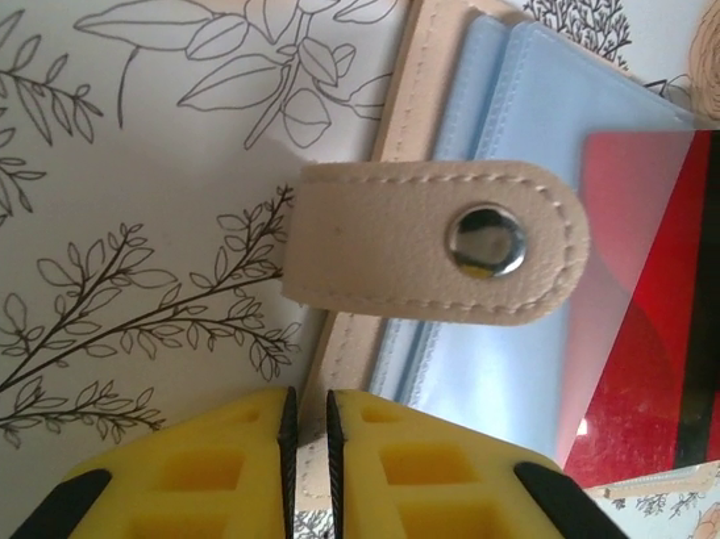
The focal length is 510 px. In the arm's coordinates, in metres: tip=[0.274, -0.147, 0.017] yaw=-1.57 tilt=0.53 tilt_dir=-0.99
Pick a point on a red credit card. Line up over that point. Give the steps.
Red credit card: pixel (645, 303)
Going straight down, the gripper lands at: (304, 402)
Error right in the image ≈ 0.084 m
Error up in the image ≈ 0.009 m
Image right, in the arm's axes = (cos(yaw), sin(yaw)) = (cos(-1.57), sin(-1.57)) = (0.001, -1.000)
Image up, in the arm's axes = (-sin(yaw), cos(yaw)) = (1.000, 0.001)
Move = error right * image right + error up * image up = 0.084 * (0.001, -1.000) + 0.009 * (1.000, 0.001) = (0.009, -0.084) m
Goal = tip + move = (0.274, -0.147) + (0.009, -0.084) = (0.283, -0.231) m
Distance to move = sqrt(0.009^2 + (-0.084)^2) = 0.084 m
Lined up before the move (within 0.02 m)? 0.084 >= 0.02, so no
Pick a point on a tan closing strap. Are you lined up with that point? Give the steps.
Tan closing strap: pixel (367, 249)
Going straight down, the gripper lands at: (304, 402)
Error right in the image ≈ -0.004 m
Error up in the image ≈ 0.035 m
Image right, in the arm's axes = (cos(yaw), sin(yaw)) = (cos(-1.57), sin(-1.57)) = (0.001, -1.000)
Image up, in the arm's axes = (-sin(yaw), cos(yaw)) = (1.000, 0.001)
Move = error right * image right + error up * image up = -0.004 * (0.001, -1.000) + 0.035 * (1.000, 0.001) = (0.035, 0.004) m
Goal = tip + move = (0.274, -0.147) + (0.035, 0.004) = (0.309, -0.143) m
Distance to move = sqrt(0.035^2 + 0.004^2) = 0.035 m
Lined up (within 0.02 m)? 0.035 >= 0.02, so no
